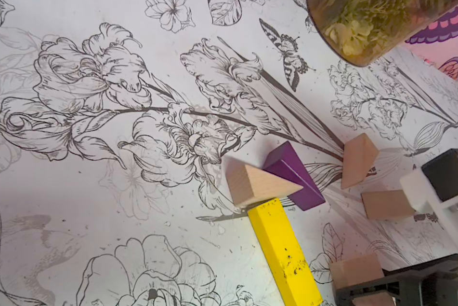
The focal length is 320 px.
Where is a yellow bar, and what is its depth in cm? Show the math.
Pixel: (302, 297)
Edge pixels: (269, 266), (302, 252)
Apparent size = √((302 − 269)² + (266 − 252)²) = 36 px
Actual size ≈ 3.2 cm
Depth = focal length × actual size / apparent size = 320 × 3.2 / 36 = 28.4 cm
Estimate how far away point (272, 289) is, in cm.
27.2
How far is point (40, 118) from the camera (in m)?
0.227
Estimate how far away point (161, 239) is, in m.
0.239
